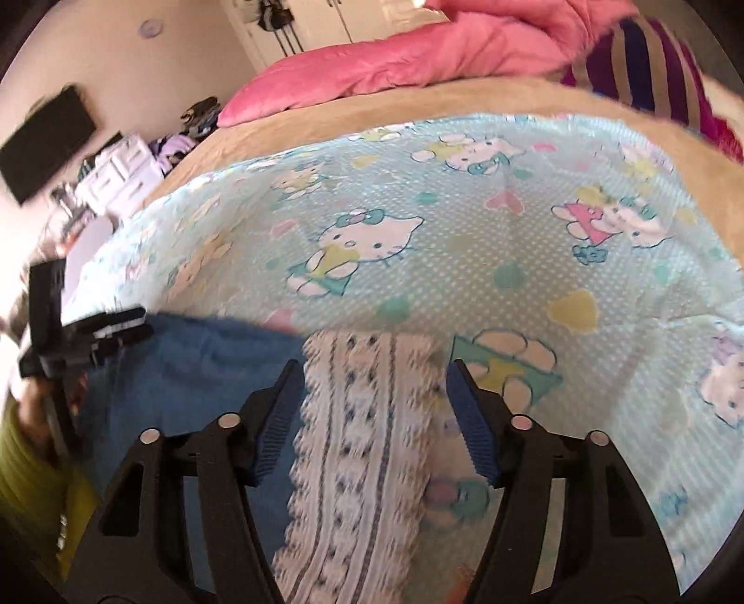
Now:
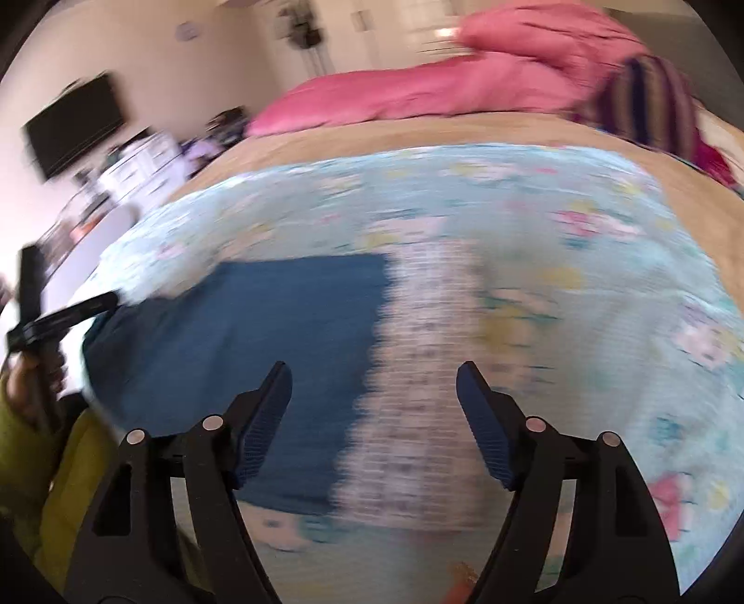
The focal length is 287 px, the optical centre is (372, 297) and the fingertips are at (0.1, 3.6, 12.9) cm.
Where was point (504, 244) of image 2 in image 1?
[497, 261]
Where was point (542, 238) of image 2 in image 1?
[544, 248]
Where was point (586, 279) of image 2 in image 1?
[599, 311]
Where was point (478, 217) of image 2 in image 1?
[463, 217]
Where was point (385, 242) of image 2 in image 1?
[344, 260]
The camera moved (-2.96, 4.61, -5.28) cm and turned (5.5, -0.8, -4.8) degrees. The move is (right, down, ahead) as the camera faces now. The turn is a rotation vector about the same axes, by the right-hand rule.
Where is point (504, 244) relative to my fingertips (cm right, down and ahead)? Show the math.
In image 1: (497, 261)
Lens distortion: small
With the camera's turn undone = (497, 261) rotated by (-5.5, 0.8, 4.8) degrees = (503, 299)
Shift in y = 299 − 244 = 55 px
Pixels from centre = 299 − 297 = 2 px
Depth = (focal length × move down − pixels from centre × move ahead) ÷ shift = (287 × 4.61 − 2 × (-5.28)) ÷ 55 = (1323.07 − (-10.56)) ÷ 55 = 1333.63 ÷ 55 = 24.2 cm
Right of the camera ≈ 12.2 cm
Down from the camera ≈ -4.9 cm
From the fingertips = (right, down, depth) − fingertips = (12.2, -4.9, 24.2) − (0.1, 3.6, 12.9) = (12.1, -8.5, 11.3) cm
Is that point where the fingertips would close? no
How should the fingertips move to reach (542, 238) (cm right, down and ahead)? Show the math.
In image 1: (544, 248)
Lens distortion: too large to triangulate
Depth by eye ≈ 23.0 cm
Right of the camera ≈ 15.9 cm
Down from the camera ≈ -5.5 cm
From the fingertips = (right, down, depth) − fingertips = (15.9, -5.5, 23.0) − (0.1, 3.6, 12.9) = (15.8, -9.1, 10.1) cm
Is that point where the fingertips would close? no
